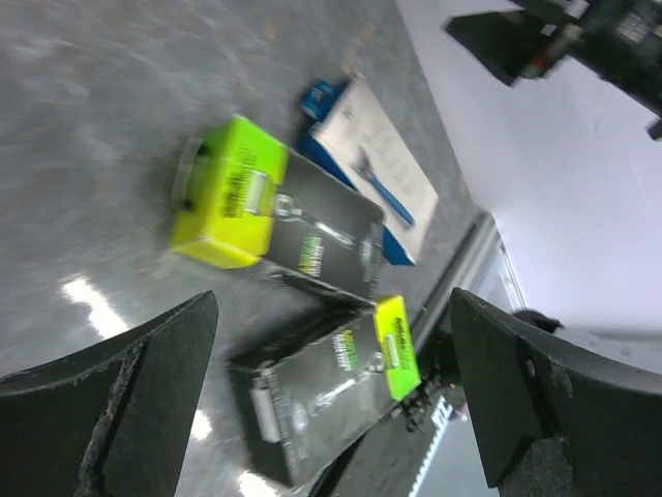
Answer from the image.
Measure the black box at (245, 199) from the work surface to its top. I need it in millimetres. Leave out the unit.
52

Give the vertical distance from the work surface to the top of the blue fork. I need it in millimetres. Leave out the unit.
35

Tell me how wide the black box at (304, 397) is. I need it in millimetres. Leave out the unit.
110

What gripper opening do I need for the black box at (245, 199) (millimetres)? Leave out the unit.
101

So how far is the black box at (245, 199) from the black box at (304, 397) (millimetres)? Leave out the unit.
155

